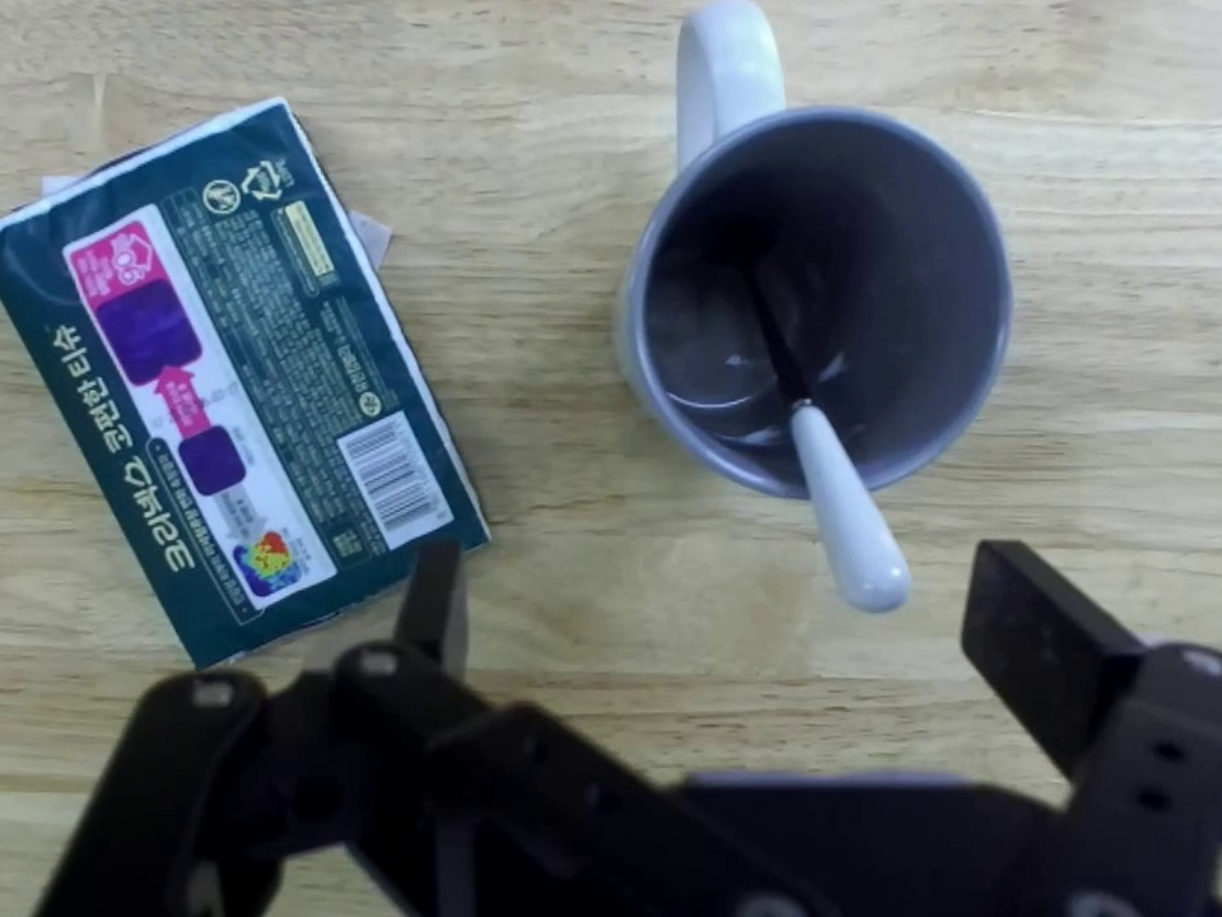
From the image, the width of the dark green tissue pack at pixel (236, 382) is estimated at 0.109m.
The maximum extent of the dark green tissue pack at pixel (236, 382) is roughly 0.159m.
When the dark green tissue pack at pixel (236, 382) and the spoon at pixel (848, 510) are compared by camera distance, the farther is the dark green tissue pack.
